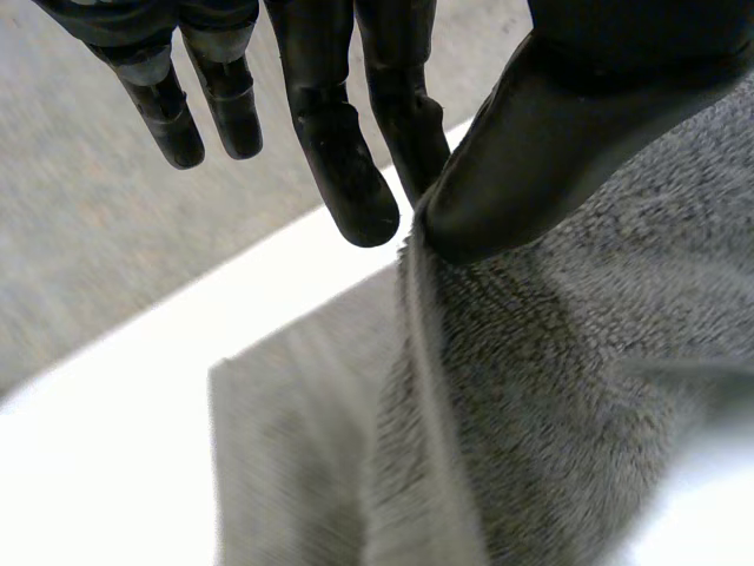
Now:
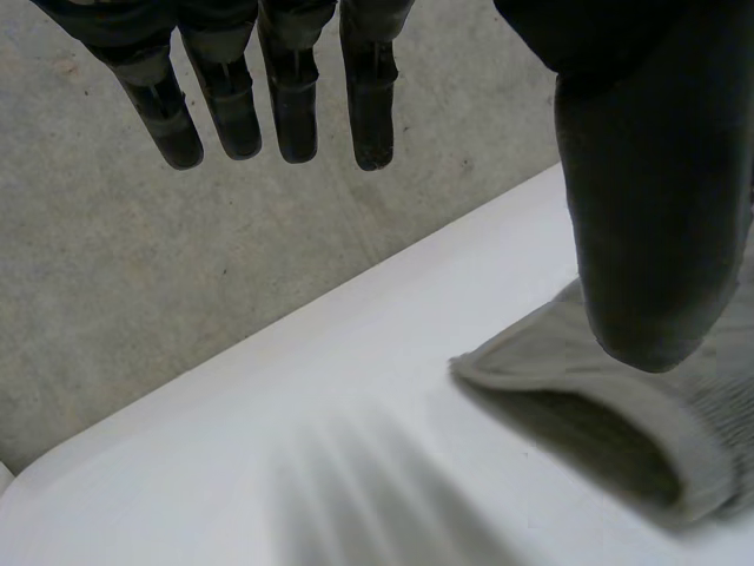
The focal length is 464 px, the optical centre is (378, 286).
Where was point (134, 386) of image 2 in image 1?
[102, 322]
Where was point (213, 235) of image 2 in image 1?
[167, 173]
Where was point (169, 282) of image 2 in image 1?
[126, 221]
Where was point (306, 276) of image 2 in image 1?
[264, 212]
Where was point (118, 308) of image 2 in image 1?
[77, 247]
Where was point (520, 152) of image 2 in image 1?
[475, 83]
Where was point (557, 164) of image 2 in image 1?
hidden
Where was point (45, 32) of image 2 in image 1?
out of view
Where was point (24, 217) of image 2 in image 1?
out of view
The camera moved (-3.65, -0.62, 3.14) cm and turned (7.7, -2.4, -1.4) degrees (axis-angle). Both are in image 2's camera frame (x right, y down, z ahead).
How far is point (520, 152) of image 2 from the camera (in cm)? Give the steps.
In image 1: (475, 83)
Lens distortion: small
With the camera's turn undone = (475, 83) rotated by (-7.7, 2.4, 1.4) degrees = (494, 155)
Disparity in x = 494 - 520 = -26 px
Pixels from centre = 494 - 378 = 116 px
Depth = (focal length * move right - pixels from centre * move ahead) / disparity = (464 * (-3.65) - 116 * 3.14) / (-26) = (-1693.6 - 364.24) / (-26) = -2057.84 / (-26) = 79.1 cm
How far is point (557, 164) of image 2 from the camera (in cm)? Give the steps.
In image 1: hidden, so can't triangulate
Depth by eye ~ 81.9 cm
